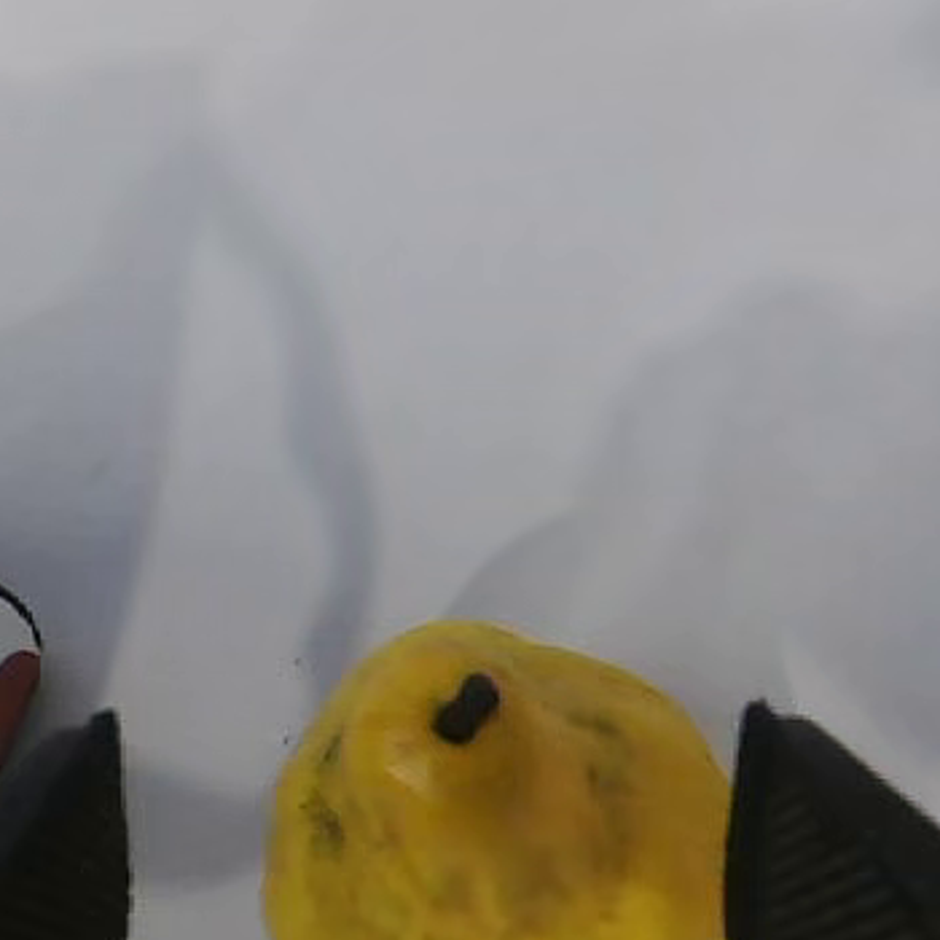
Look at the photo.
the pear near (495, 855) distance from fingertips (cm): 4.2
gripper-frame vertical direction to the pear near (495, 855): down
